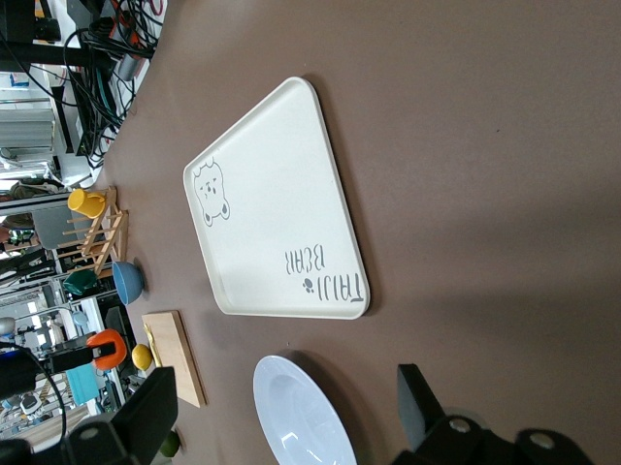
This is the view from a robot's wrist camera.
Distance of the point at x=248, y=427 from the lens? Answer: roughly 72.9cm
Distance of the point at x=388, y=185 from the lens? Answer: roughly 34.0cm
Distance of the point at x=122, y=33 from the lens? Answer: roughly 74.7cm
